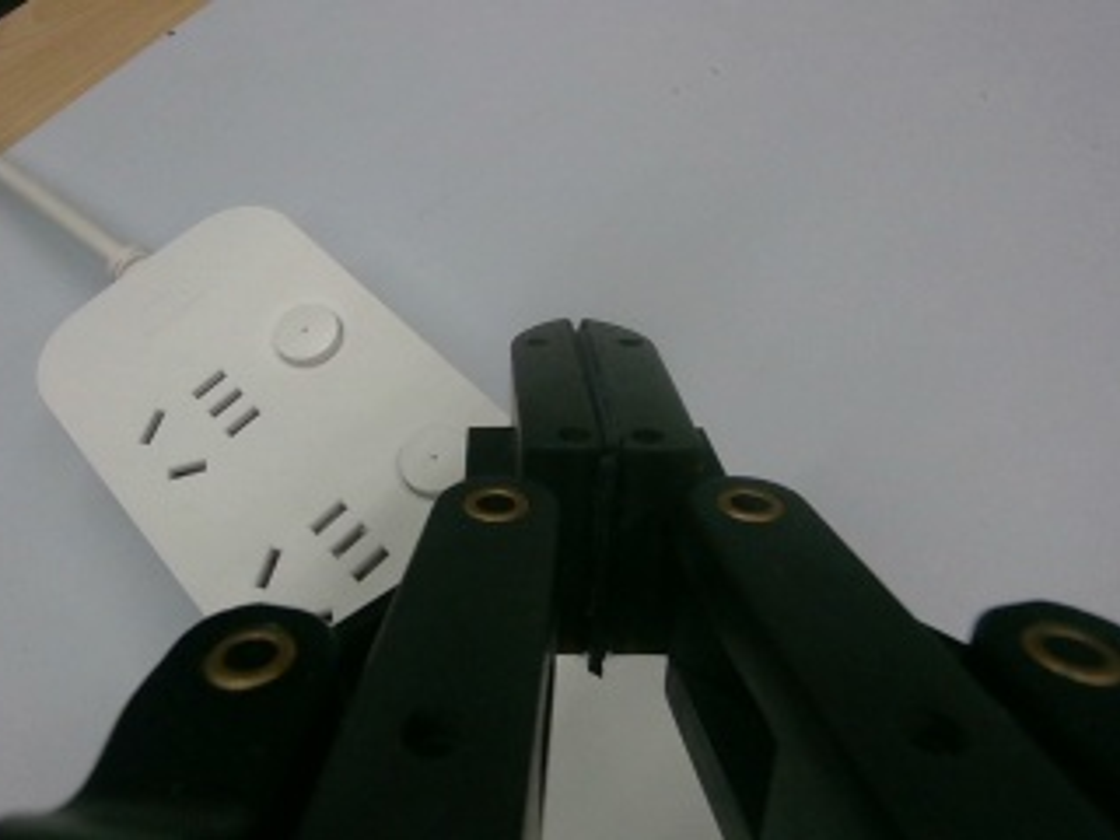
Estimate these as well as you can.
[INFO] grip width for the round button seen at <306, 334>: 0.6 inches
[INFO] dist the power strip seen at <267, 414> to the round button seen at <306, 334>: 0.8 inches
